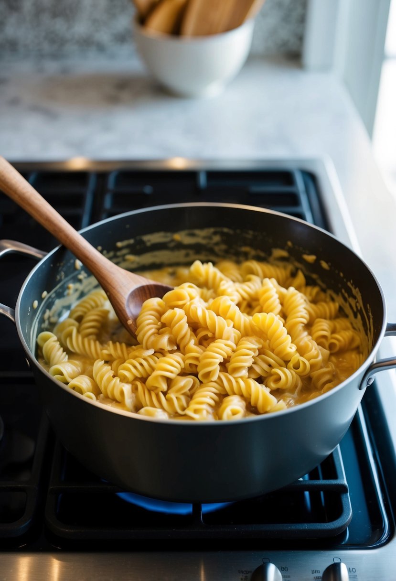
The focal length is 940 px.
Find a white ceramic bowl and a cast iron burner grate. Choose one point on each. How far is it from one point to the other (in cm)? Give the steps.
White ceramic bowl: pixel (194, 58), depth: about 120.1 cm
Cast iron burner grate: pixel (196, 521), depth: about 74.3 cm
Gap across the image: about 48.1 cm
Depth gap = 120.1 - 74.3 = 45.8 cm
Straight-line distance = sqrt(gap across the image^2 + depth gap^2) = sqrt(48.1^2 + 45.8^2) = 66.4 cm
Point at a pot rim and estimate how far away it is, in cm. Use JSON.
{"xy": [198, 422], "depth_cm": 66.7}
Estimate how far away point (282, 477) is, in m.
0.731
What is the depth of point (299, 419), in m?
0.689
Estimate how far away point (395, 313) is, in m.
0.927
